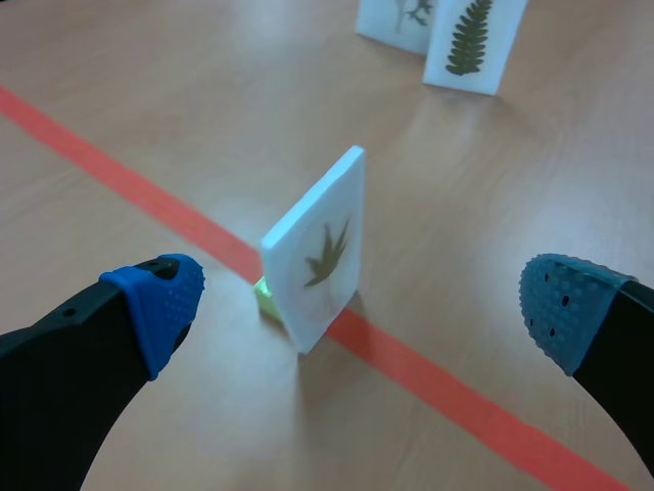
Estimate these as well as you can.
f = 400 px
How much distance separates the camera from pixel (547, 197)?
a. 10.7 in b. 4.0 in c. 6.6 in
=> a
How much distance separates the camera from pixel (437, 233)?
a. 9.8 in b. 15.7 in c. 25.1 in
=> a
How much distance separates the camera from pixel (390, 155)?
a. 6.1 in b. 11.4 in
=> b
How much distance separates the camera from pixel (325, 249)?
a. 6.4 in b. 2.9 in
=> a
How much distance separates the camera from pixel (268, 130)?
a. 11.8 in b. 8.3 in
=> a
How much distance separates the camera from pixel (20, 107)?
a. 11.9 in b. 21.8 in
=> a
